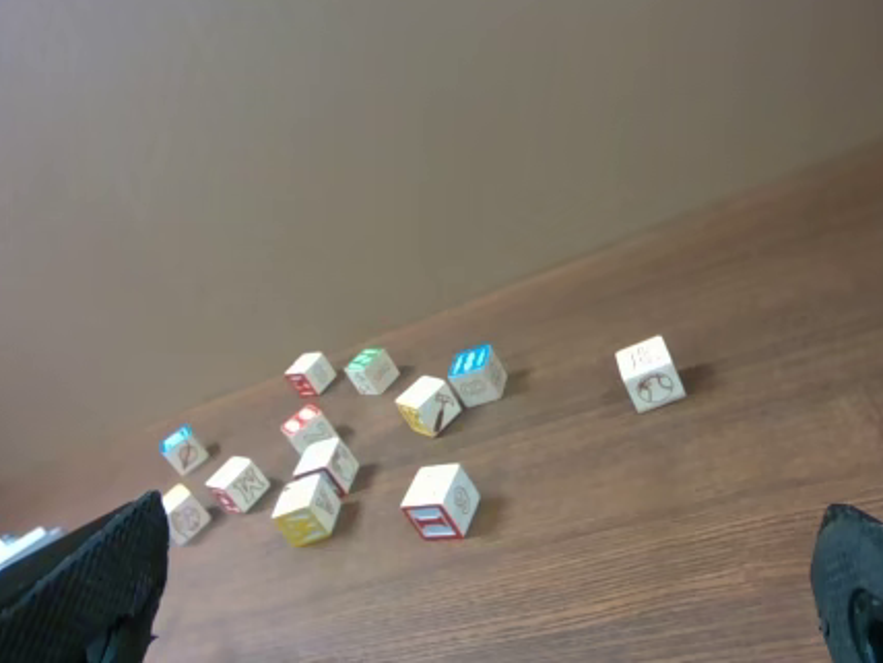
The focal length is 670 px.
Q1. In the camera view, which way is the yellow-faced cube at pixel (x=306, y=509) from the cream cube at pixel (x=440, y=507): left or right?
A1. Left

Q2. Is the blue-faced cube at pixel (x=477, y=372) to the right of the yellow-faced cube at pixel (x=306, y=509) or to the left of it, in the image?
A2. Right

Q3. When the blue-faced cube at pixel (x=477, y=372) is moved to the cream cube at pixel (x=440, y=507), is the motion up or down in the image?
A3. Down

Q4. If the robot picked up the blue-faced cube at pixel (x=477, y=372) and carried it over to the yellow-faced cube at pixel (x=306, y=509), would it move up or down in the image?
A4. Down

